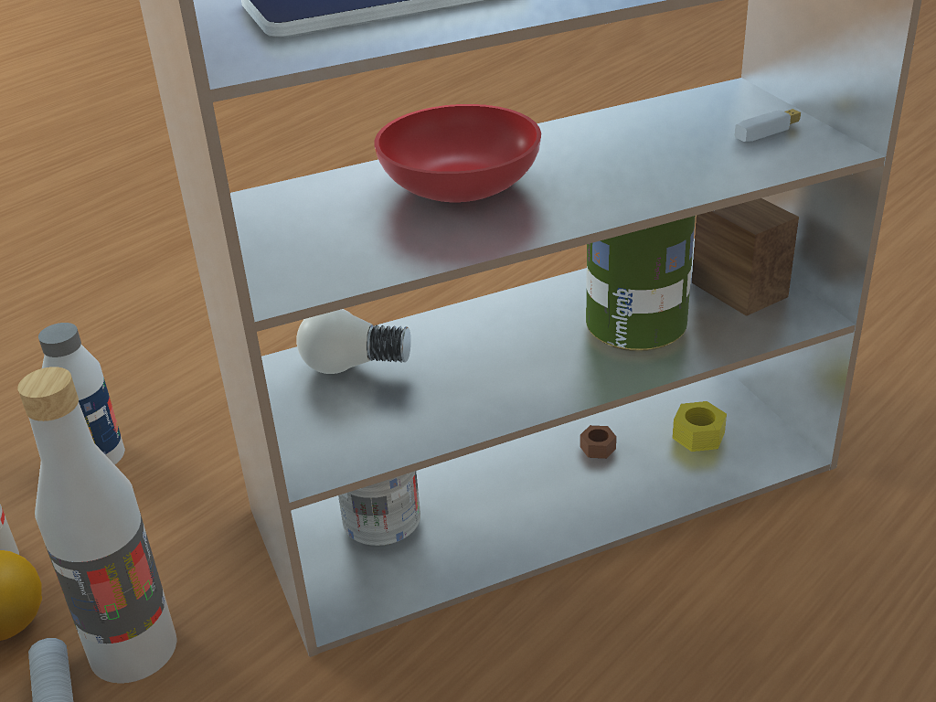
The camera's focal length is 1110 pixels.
The bulb at 349,342 — depth? Round it. Reply in plain English.
The camera is separated from the bulb at 349,342 by 77 centimeters.
Need depth of the point at 701,58 from the camera. Round it. Reply in plain English.
The camera is separated from the point at 701,58 by 165 centimeters.
How far off is the block at 745,254 from whoever took this picture? Round it. Reply in plain English.
Relative to the camera, the block at 745,254 sits at a depth of 80 centimeters.
Estimate the camera's range to the point at 572,294. Round it. Reply in plain English.
The z-distance from the camera to the point at 572,294 is 86 centimeters.
Which is closest to the camera between the nut at 699,426 and the can at 641,286? Reply in plain English.
Of the nut at 699,426 and the can at 641,286, the one in front from the camera's view is the can.
At what distance from the camera does the point at 352,472 appear? Round it. Reply in plain English.
The z-distance from the camera to the point at 352,472 is 71 centimeters.
